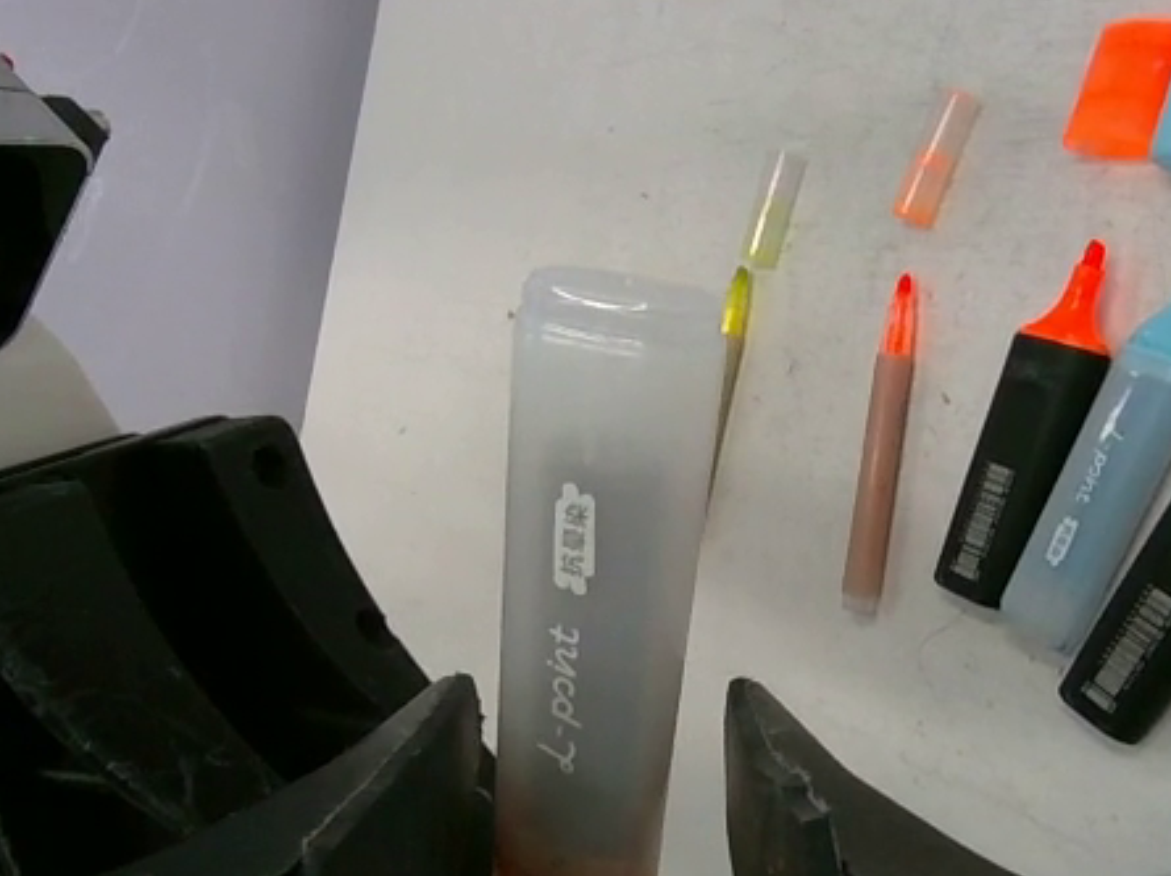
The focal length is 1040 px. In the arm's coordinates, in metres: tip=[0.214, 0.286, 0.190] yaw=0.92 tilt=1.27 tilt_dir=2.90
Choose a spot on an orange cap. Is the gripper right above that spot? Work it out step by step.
Orange cap: at (1135, 56)
Where the gripper would land: (1151, 738)
Gap right in the picture ≈ 0.016 m
Gap up in the picture ≈ 0.173 m
Picture right, in the arm's axes = (cos(yaw), sin(yaw)) = (cos(0.92), sin(0.92)) = (0.606, 0.796)
Picture up, in the arm's axes = (-sin(yaw), cos(yaw)) = (-0.796, 0.606)
Move = gap right × picture right + gap up × picture up = 0.016 × (0.606, 0.796) + 0.173 × (-0.796, 0.606) = (-0.128, 0.118) m
Goal = tip + move = (0.214, 0.286) + (-0.128, 0.118) = (0.086, 0.404) m
Length of the move = √((-0.128)² + 0.118²) = 0.174 m
Lined up (within 0.02 m)? 0.174 ≥ 0.02, so no
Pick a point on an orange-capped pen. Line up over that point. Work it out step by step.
Orange-capped pen: at (896, 364)
Where the gripper would land: (1151, 738)
Gap right in the picture ≈ -0.067 m
Gap up in the picture ≈ 0.116 m
Picture right, in the arm's axes = (cos(yaw), sin(yaw)) = (cos(0.92), sin(0.92)) = (0.606, 0.796)
Picture up, in the arm's axes = (-sin(yaw), cos(yaw)) = (-0.796, 0.606)
Move = gap right × picture right + gap up × picture up = -0.067 × (0.606, 0.796) + 0.116 × (-0.796, 0.606) = (-0.133, 0.017) m
Goal = tip + move = (0.214, 0.286) + (-0.133, 0.017) = (0.081, 0.303) m
Length of the move = √((-0.133)² + 0.017²) = 0.134 m
Lined up before moving (within 0.02 m)? 0.134 ≥ 0.02, so no
